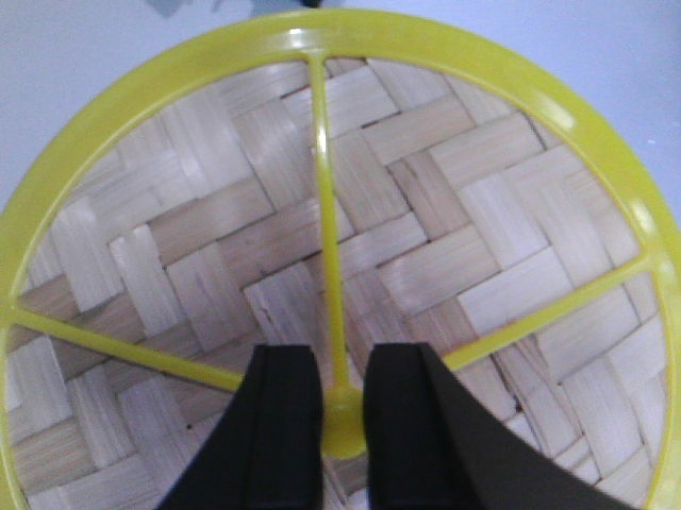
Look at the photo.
1. Pixel (150, 254) nearer to the lens than pixel (648, 39)?
yes
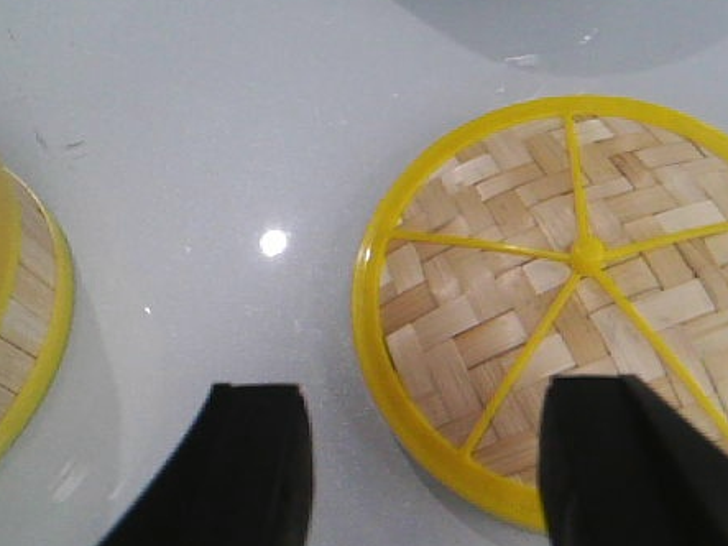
2. Pixel (207, 127) nearer to the lens than pixel (364, 240)?
no
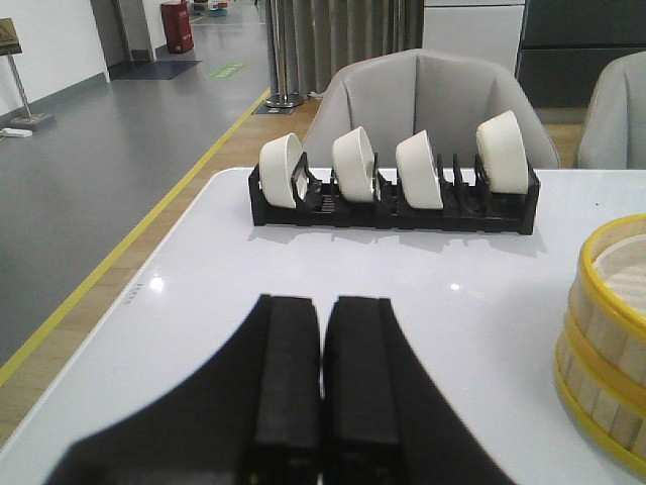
3. Pixel (392, 389) nearer to the lens than pixel (78, 291)?
yes
